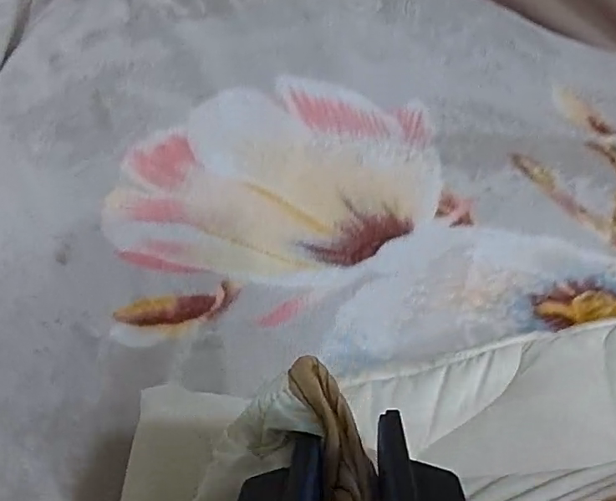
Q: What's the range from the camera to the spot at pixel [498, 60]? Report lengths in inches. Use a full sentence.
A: The depth of the spot at pixel [498, 60] is 14.7 in.
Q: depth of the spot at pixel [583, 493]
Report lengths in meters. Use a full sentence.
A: Seen from the camera, the spot at pixel [583, 493] lies at a depth of 0.147 m.
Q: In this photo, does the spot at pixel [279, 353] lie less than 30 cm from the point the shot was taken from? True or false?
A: true
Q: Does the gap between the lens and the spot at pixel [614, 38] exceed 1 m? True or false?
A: false
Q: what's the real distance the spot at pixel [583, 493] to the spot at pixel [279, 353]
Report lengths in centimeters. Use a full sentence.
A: distance from the spot at pixel [583, 493] to the spot at pixel [279, 353] is roughly 13.2 cm
